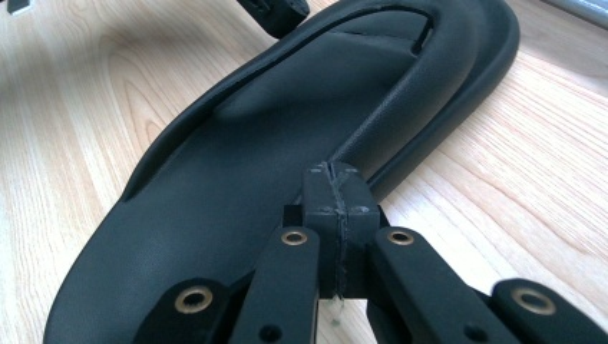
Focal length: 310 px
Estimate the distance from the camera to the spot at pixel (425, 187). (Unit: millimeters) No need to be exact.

155 millimetres

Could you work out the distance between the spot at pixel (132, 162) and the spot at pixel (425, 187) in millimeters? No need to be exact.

171 millimetres

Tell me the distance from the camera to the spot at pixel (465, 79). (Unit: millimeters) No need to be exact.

166 millimetres

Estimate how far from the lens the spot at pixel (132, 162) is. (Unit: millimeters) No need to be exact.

192 millimetres

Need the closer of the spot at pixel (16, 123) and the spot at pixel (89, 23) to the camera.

the spot at pixel (16, 123)

